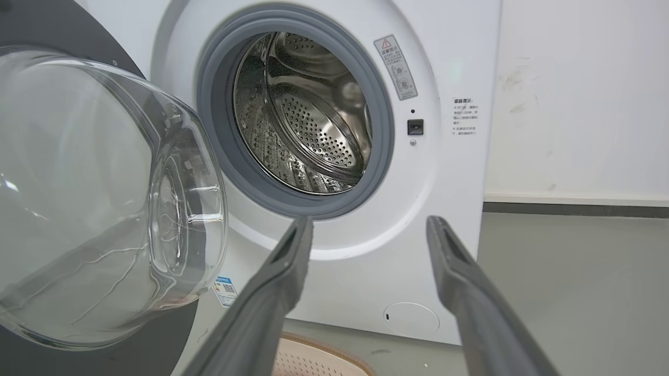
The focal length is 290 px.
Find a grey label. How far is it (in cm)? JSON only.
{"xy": [396, 67], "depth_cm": 38.0}
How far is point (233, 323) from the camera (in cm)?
7.1
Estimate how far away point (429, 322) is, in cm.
58.9
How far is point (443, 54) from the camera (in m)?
0.342
